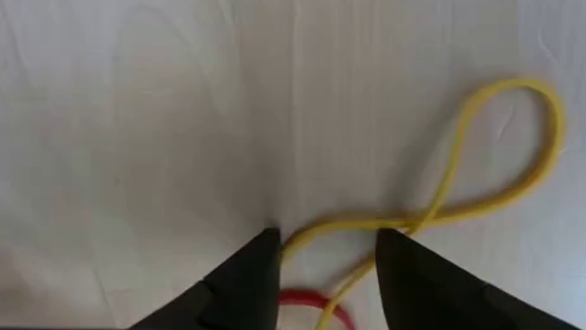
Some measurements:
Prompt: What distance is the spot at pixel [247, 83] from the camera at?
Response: approximately 82 millimetres

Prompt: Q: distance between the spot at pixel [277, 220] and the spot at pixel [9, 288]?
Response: approximately 68 millimetres

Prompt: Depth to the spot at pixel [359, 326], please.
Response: approximately 108 millimetres

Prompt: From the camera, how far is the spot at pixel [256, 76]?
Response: approximately 82 millimetres

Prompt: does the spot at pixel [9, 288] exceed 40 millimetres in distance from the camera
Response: yes

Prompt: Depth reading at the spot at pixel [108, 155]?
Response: approximately 86 millimetres

